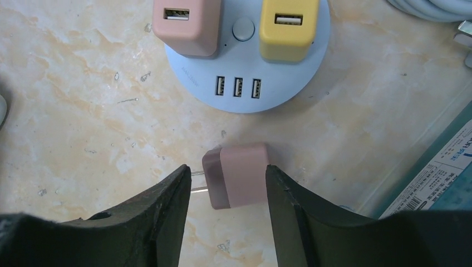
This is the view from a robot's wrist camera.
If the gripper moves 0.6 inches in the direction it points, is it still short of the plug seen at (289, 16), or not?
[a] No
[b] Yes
b

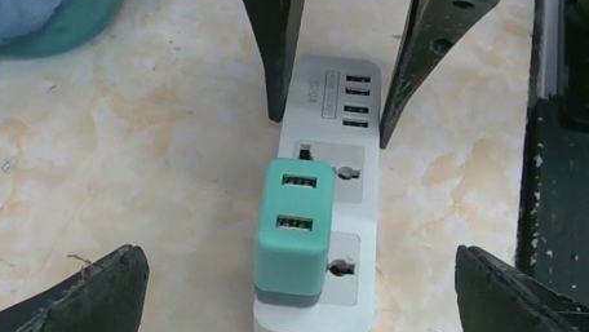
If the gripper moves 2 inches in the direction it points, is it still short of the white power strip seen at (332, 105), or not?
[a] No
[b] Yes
b

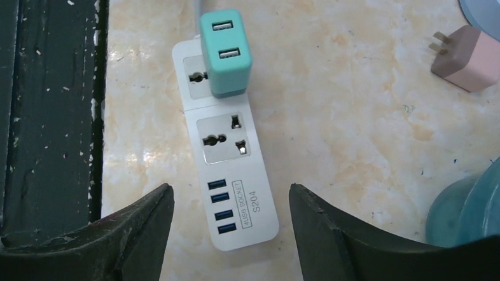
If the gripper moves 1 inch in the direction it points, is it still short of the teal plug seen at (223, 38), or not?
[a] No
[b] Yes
b

